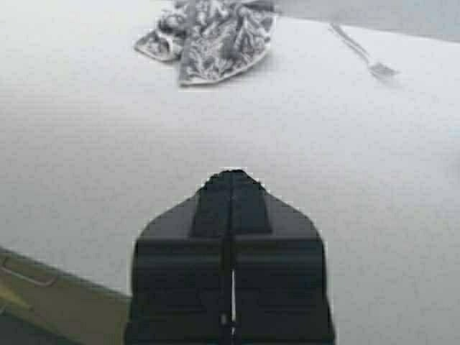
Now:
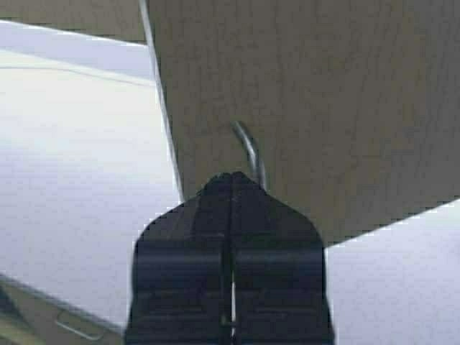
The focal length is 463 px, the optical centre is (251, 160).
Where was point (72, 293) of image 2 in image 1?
[4, 238]
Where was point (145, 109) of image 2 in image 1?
[93, 20]
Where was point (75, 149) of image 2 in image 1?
[10, 70]
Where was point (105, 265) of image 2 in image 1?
[44, 203]
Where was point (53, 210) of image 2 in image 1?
out of view
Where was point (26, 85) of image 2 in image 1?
out of view
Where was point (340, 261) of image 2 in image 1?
[322, 185]
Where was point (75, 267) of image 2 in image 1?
[9, 208]
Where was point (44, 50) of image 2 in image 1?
out of view
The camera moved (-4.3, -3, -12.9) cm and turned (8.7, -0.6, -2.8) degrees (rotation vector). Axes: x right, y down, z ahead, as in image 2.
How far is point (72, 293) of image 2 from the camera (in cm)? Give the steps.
Same point in image 1: (4, 238)
Lens distortion: small
With the camera's turn undone = (4, 238) rotated by (-8.7, 0.6, 2.8) degrees = (-4, 299)
Parallax in x = -4 - 72 = -76 px
Pixels from centre = -4 - 251 = -255 px
Depth = (focal length * move right - pixels from centre * move ahead) / parallax = (463 * (-4.3) - (-255) * (-12.9)) / (-76) = (-1990.9 - 3289.5) / (-76) = -5280.4 / (-76) = 69.5 cm
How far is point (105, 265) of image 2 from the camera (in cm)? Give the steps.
Same point in image 1: (44, 203)
Lens distortion: small
With the camera's turn undone = (44, 203) rotated by (-8.7, 0.6, 2.8) degrees = (41, 265)
Parallax in x = 41 - 105 = -64 px
Pixels from centre = 41 - 251 = -210 px
Depth = (focal length * move right - pixels from centre * move ahead) / parallax = (463 * (-4.3) - (-210) * (-12.9)) / (-64) = (-1990.9 - 2709) / (-64) = -4699.9 / (-64) = 73.4 cm
